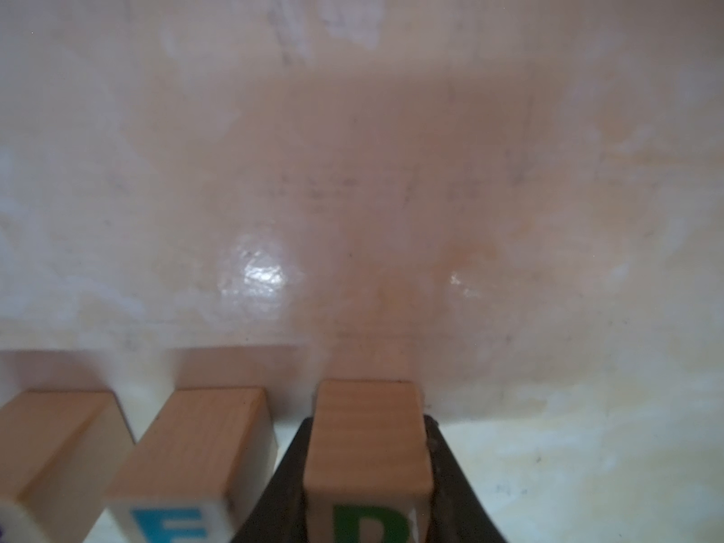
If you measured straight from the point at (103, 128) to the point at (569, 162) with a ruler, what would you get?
104 mm
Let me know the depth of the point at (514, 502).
119 mm
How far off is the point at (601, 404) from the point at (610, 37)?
96 mm
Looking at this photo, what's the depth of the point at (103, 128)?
66 mm
